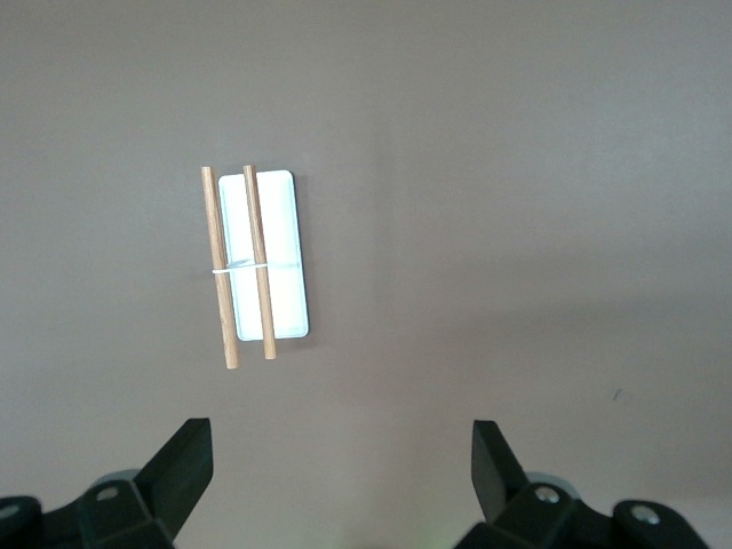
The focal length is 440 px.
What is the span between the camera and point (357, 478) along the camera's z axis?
69.0 cm

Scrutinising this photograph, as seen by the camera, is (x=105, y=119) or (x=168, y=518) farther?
(x=105, y=119)

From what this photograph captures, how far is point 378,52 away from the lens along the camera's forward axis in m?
0.607

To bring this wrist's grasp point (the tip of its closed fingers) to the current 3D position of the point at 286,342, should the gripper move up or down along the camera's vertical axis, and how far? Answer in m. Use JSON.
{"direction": "down", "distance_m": 0.033}

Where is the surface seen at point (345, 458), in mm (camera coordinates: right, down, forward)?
(-37, 277, 686)

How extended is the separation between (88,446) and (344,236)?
1.752 feet

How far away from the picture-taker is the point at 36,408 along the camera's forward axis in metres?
0.699

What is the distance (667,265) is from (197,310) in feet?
2.256

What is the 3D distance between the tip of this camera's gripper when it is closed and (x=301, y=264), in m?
0.496

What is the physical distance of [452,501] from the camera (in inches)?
27.04

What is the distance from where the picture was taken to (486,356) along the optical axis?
65.4cm

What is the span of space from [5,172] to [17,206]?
52mm

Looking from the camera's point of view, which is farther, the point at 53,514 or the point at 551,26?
the point at 551,26

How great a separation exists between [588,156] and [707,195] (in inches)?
6.86

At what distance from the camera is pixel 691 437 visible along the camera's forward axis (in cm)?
65.5

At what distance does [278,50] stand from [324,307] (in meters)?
0.366

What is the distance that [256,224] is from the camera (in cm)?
53.9

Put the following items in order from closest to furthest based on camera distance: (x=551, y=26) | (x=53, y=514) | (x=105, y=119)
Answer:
(x=53, y=514) < (x=551, y=26) < (x=105, y=119)

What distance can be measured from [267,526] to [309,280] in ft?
1.335

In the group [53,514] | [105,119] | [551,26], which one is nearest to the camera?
[53,514]

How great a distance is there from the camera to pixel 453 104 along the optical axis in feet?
2.004

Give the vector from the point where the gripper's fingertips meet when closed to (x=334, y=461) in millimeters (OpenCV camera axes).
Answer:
(-44, 221, 523)

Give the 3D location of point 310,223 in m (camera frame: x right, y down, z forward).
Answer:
(-0.085, -0.081, 0.641)

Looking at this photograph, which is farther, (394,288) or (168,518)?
(394,288)

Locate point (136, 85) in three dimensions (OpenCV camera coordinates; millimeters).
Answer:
(-332, -277, 627)

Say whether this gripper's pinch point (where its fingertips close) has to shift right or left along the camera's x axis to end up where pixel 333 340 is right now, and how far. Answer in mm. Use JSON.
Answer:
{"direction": "left", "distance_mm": 44}

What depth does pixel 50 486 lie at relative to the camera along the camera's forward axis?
716mm
